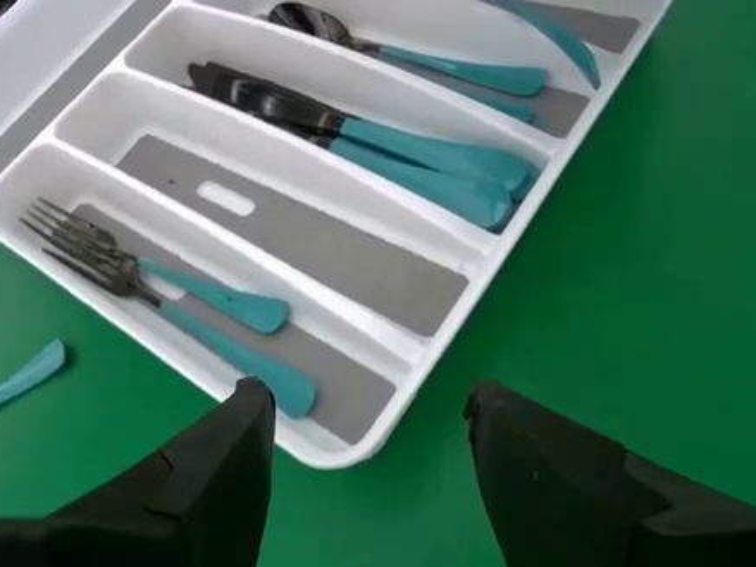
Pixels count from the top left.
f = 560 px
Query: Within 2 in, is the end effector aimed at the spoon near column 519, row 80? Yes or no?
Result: No.
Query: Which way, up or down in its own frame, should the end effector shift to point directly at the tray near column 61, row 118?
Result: up
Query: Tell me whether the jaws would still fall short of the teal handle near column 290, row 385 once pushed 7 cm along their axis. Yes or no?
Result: Yes.
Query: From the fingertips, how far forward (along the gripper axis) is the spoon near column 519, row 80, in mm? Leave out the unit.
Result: 214
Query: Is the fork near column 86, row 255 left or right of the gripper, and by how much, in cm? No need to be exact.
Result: left 14
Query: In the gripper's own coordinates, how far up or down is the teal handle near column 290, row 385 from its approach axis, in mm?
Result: down 56
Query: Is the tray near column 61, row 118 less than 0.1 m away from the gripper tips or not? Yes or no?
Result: No.
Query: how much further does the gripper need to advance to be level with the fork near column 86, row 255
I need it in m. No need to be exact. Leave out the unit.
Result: 0.19
